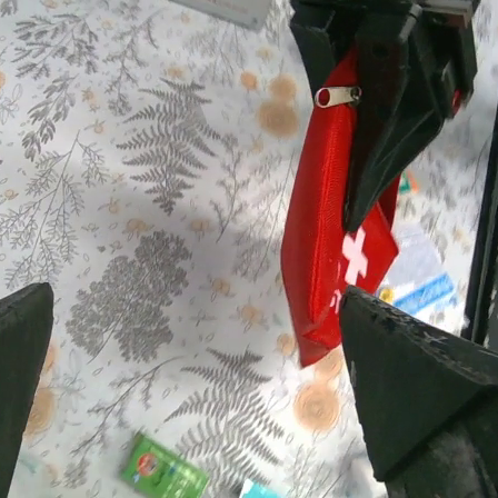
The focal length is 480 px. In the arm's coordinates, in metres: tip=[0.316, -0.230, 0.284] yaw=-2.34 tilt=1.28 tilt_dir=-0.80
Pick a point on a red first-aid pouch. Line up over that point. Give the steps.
Red first-aid pouch: at (332, 258)
Spot straight below the gripper: (164, 386)
Offset right in the image ~ 0.066 m
Offset up in the image ~ 0.034 m
Image right, in the arm's axes = (cos(yaw), sin(yaw)) = (cos(-2.34), sin(-2.34)) = (-0.696, -0.718)
Image up, in the arm's axes = (-sin(yaw), cos(yaw)) = (0.718, -0.696)
Move = offset right * image right + offset up * image up = 0.066 * (-0.696, -0.718) + 0.034 * (0.718, -0.696) = (-0.022, -0.071) m
Target = tip + move = (0.316, -0.230) + (-0.022, -0.071) = (0.294, -0.301) m
Distance to move = sqrt((-0.022)**2 + (-0.071)**2) = 0.074 m
Lined up before moving (within 0.02 m)? 0.074 >= 0.02, so no
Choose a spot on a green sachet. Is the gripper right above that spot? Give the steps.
Green sachet: at (162, 476)
Spot straight below the gripper: (164, 386)
Offset right in the image ~ 0.000 m
Offset up in the image ~ -0.066 m
Image right, in the arm's axes = (cos(yaw), sin(yaw)) = (cos(-2.34), sin(-2.34)) = (-0.696, -0.718)
Image up, in the arm's axes = (-sin(yaw), cos(yaw)) = (0.718, -0.696)
Move = offset right * image right + offset up * image up = 0.000 * (-0.696, -0.718) + (-0.066) * (0.718, -0.696) = (-0.047, 0.046) m
Target = tip + move = (0.316, -0.230) + (-0.047, 0.046) = (0.269, -0.184) m
Distance to move = sqrt((-0.047)**2 + 0.046**2) = 0.066 m
Lined up (within 0.02 m)? 0.066 >= 0.02, so no
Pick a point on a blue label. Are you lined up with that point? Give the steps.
Blue label: at (437, 289)
Spot straight below the gripper: (164, 386)
Offset right in the image ~ 0.250 m
Offset up in the image ~ 0.087 m
Image right, in the arm's axes = (cos(yaw), sin(yaw)) = (cos(-2.34), sin(-2.34)) = (-0.696, -0.718)
Image up, in the arm's axes = (-sin(yaw), cos(yaw)) = (0.718, -0.696)
Move = offset right * image right + offset up * image up = 0.250 * (-0.696, -0.718) + 0.087 * (0.718, -0.696) = (-0.112, -0.240) m
Target = tip + move = (0.316, -0.230) + (-0.112, -0.240) = (0.204, -0.470) m
Distance to move = sqrt((-0.112)**2 + (-0.240)**2) = 0.265 m
Lined up (within 0.02 m)? 0.265 >= 0.02, so no
